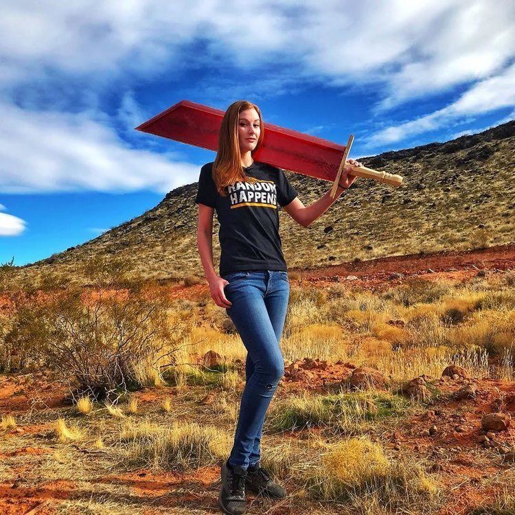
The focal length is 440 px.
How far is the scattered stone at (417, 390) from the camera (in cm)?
446.9
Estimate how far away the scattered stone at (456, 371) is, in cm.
500.0
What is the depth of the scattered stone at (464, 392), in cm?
427.3
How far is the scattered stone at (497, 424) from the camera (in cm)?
348.4
